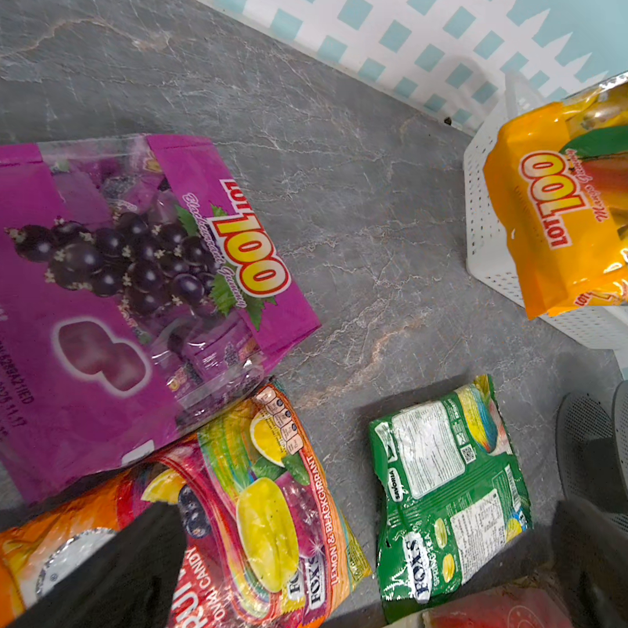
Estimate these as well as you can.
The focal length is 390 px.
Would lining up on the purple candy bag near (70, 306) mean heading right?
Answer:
no
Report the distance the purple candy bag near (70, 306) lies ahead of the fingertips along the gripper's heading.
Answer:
8.4 cm
